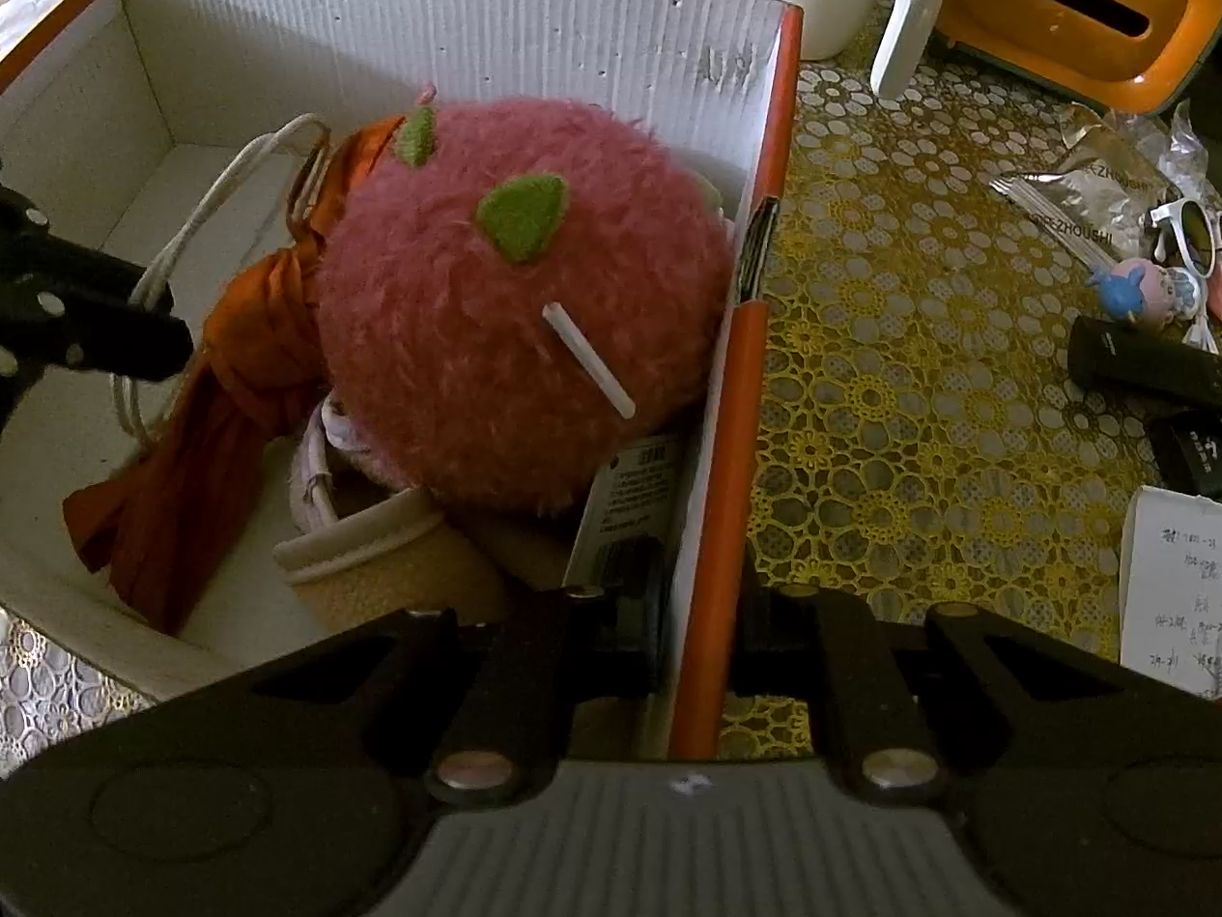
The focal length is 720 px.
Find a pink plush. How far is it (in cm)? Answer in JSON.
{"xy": [451, 374], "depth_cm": 12.8}
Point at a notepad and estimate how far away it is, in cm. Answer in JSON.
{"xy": [1203, 566], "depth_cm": 23.8}
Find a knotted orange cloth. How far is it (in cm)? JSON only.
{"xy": [172, 514], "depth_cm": 17.2}
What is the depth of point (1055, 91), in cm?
40.2
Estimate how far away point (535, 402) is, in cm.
13.1
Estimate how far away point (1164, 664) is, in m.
0.22
